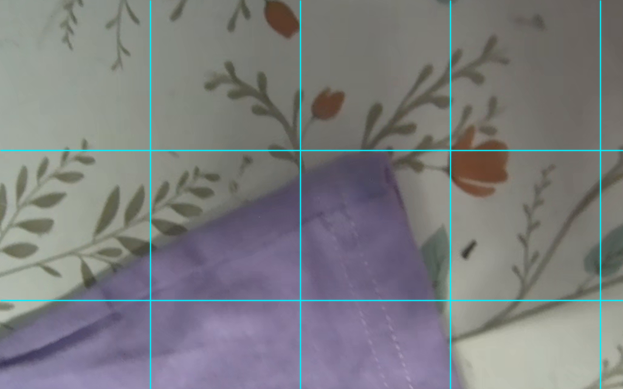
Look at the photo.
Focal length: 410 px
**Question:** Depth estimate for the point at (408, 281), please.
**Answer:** 115 mm.

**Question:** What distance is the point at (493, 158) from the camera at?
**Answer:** 112 mm.

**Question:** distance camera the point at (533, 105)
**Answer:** 111 mm.

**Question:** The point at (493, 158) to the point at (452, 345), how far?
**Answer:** 50 mm.

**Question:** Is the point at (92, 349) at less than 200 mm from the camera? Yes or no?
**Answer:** Yes.

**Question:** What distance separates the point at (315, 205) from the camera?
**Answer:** 113 mm.

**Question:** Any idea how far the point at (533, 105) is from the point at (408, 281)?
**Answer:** 53 mm.

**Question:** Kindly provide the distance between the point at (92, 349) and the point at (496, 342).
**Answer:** 119 mm.

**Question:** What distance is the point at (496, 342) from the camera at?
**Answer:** 116 mm.

